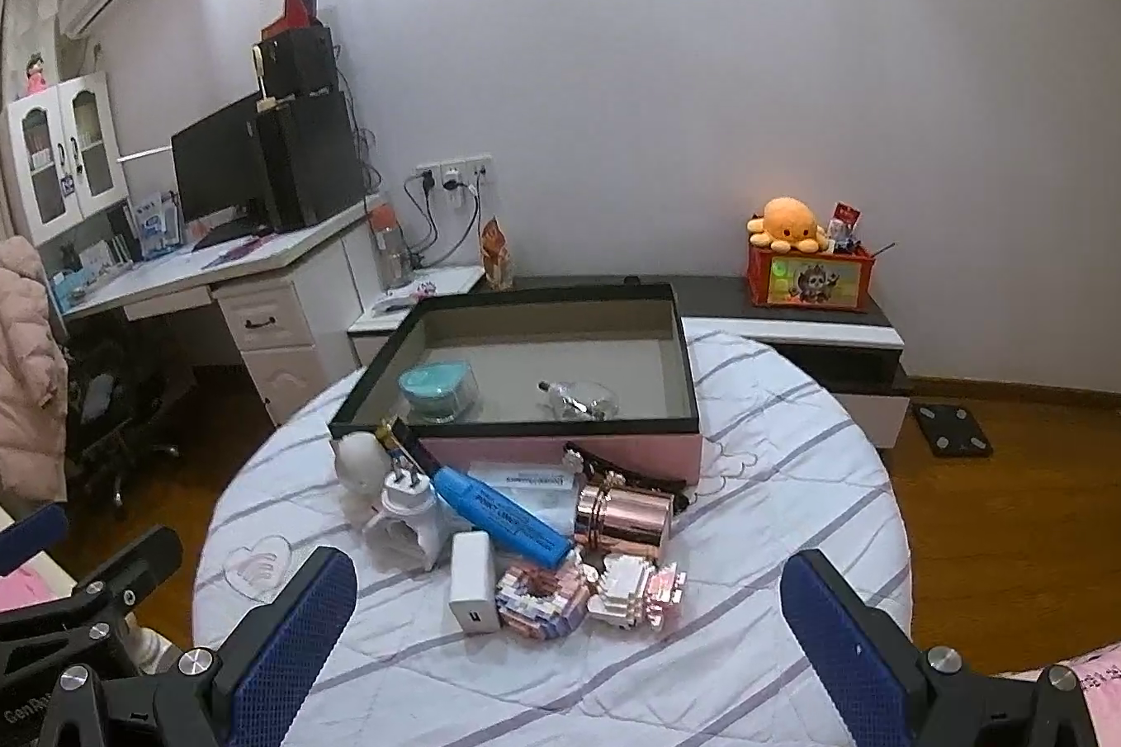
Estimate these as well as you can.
1. If I drag the orange plush straight away from the rose-gold cylinder at x=613, y=520, which way does it move in the image, right or left?
Right
2. Assuming identical actual sizes, which would cover more pixels: the rose-gold cylinder at x=613, y=520 or the orange plush?
The rose-gold cylinder
3. If someone wrote a plus sign in front of their answer for the length of the orange plush minus the length of the rose-gold cylinder at x=613, y=520, did they err?
No
4. Suppose a radar at the camera lens pinged once. Would the echo off the orange plush arrive before the echo off the rose-gold cylinder at x=613, y=520?
No
5. To retreat from the orange plush, should a gripper at the image's centre head left or right in the picture?
Left
6. Which would be less likely to stick out past the edges of a small coaster if placed on it, the orange plush or the rose-gold cylinder at x=613, y=520?
The rose-gold cylinder
